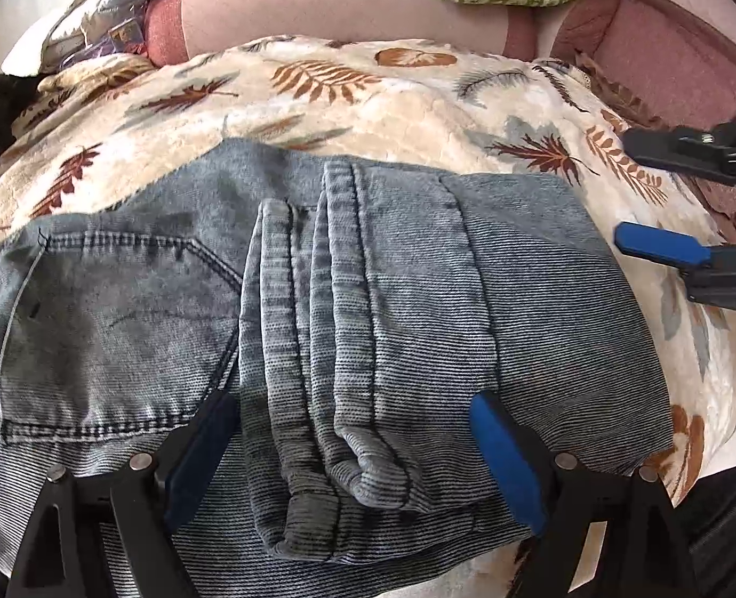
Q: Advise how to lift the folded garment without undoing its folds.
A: Support it from underneath, keeping it level.
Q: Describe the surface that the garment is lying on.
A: It is lying on a soft cream cover printed with brown, rust and grey leaves.
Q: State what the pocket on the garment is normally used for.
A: It is normally used for carrying small personal items.
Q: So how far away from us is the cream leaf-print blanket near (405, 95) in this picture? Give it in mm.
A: 241 mm
